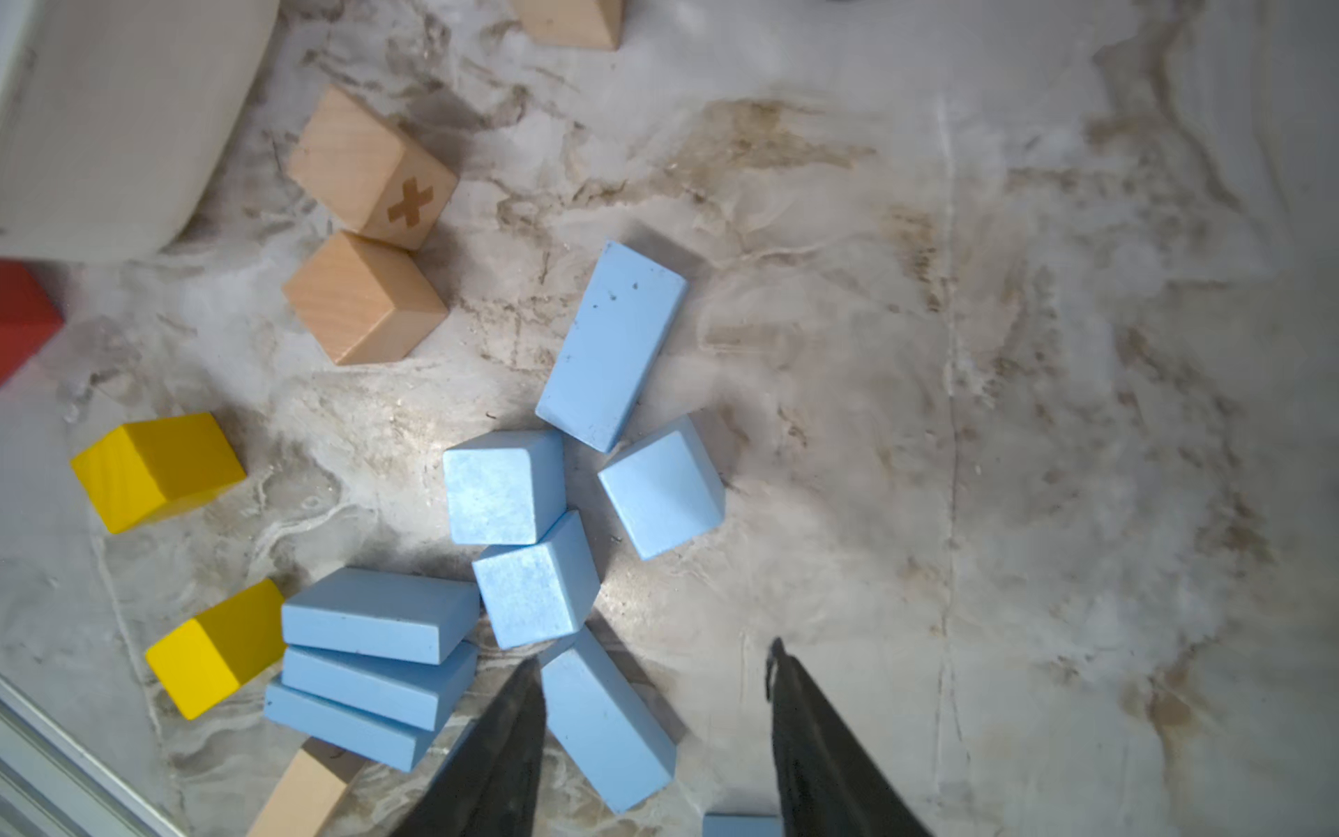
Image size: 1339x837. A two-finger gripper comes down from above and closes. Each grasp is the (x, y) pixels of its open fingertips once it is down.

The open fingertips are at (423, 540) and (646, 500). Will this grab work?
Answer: No

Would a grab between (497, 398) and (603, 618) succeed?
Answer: Yes

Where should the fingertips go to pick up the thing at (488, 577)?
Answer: [[474, 405], [603, 624]]

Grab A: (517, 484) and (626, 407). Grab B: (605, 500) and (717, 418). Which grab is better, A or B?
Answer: B

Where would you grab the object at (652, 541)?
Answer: [[604, 509], [736, 440]]

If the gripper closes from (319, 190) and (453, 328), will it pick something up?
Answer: Yes

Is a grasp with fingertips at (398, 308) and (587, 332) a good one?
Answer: No

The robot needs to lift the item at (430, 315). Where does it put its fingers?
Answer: [[324, 232], [457, 259]]

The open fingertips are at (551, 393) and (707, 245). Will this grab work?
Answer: No

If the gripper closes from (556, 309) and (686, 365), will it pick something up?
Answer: Yes

